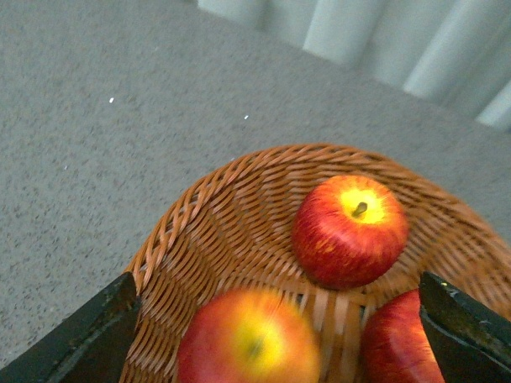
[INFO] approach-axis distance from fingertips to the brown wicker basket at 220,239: 4.4 inches
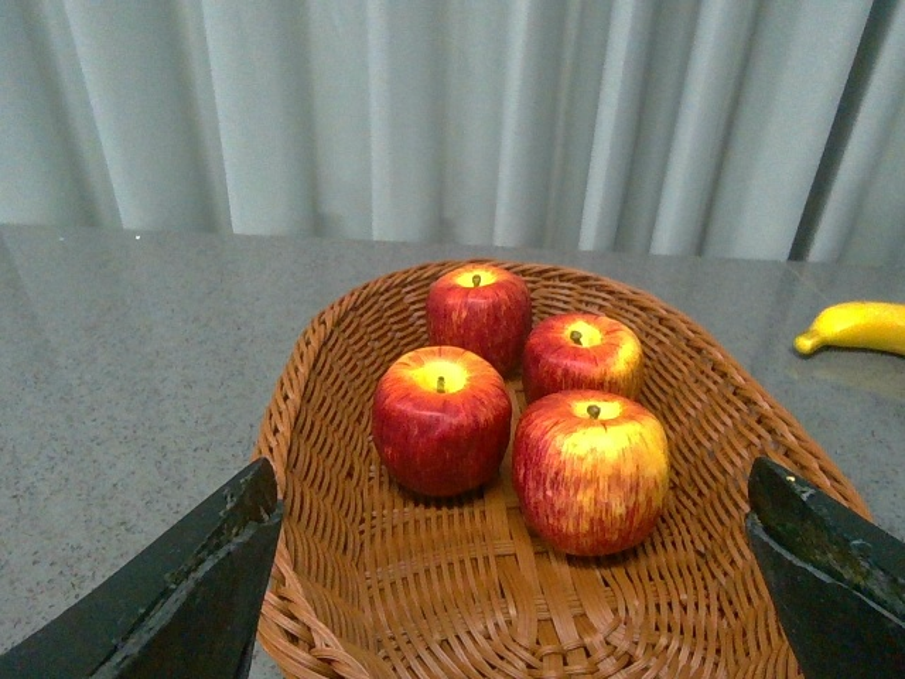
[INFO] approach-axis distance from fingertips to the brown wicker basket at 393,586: 3.1 inches
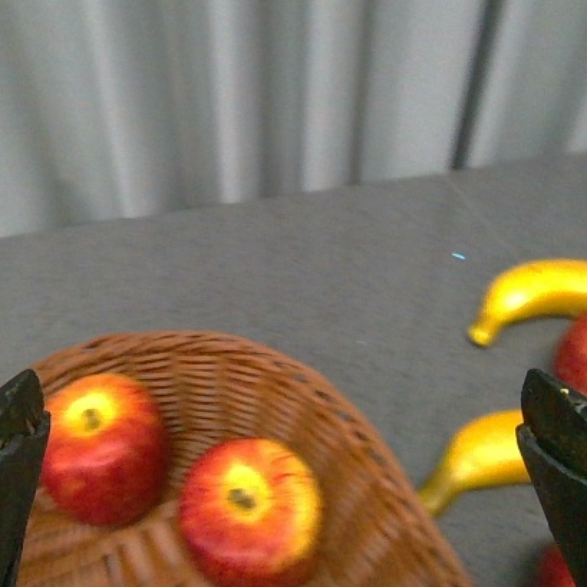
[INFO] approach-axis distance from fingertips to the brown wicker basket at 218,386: 6.9 inches
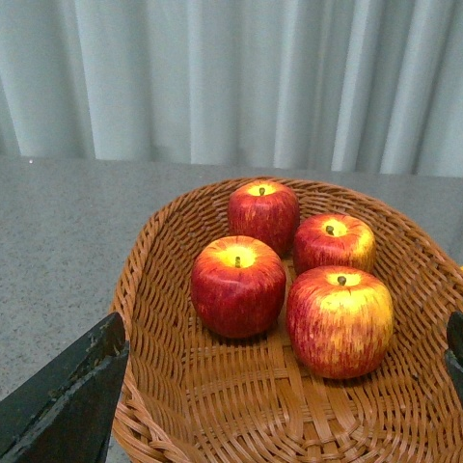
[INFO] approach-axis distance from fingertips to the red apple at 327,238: 7.3 inches
